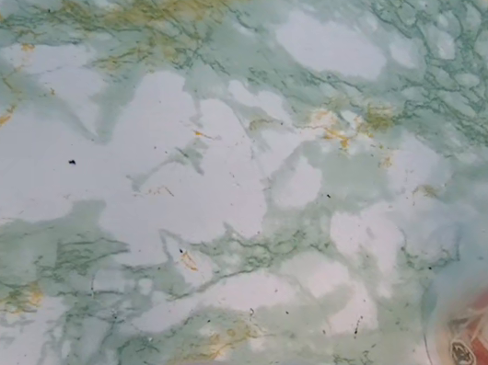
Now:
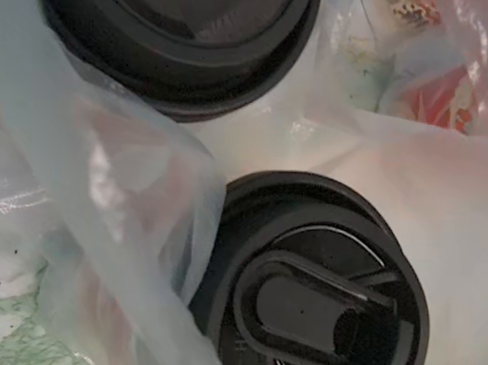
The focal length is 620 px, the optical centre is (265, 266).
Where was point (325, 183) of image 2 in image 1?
out of view
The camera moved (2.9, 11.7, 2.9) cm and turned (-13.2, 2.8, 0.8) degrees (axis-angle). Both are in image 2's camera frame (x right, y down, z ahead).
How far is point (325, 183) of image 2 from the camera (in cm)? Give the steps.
Match in image 1: out of view, so can't triangulate
Depth by eye ≈ 18.0 cm
